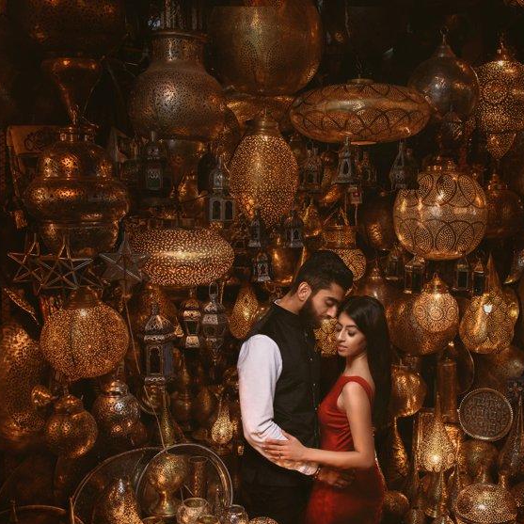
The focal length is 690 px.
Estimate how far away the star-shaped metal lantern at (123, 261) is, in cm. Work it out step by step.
Edges: (104, 283), (144, 253)
Actual size ≈ 11.6 cm
Apparent size = √((144 - 104)² + (283 - 253)²) = 50 px
Depth = focal length · actual size / apparent size = 690 · 11.6 / 50 = 160.1 cm
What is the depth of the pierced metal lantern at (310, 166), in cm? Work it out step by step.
Edges: (312, 145), (312, 193)
Actual size ≈ 13.2 cm
Apparent size = 193 - 145 = 48 px
Depth = focal length · actual size / apparent size = 690 · 13.2 / 48 = 189.8 cm
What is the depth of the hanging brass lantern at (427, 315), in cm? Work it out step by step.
Edges: (433, 276), (433, 354)
Actual size ≈ 24.0 cm
Apparent size = 354 - 276 = 78 px
Depth = focal length · actual size / apparent size = 690 · 24.0 / 78 = 212.3 cm
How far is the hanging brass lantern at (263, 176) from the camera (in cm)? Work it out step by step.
Edges: (264, 112), (264, 224)
Actual size ≈ 29.1 cm
Apparent size = 224 - 112 = 112 px
Depth = focal length · actual size / apparent size = 690 · 29.1 / 112 = 179.3 cm
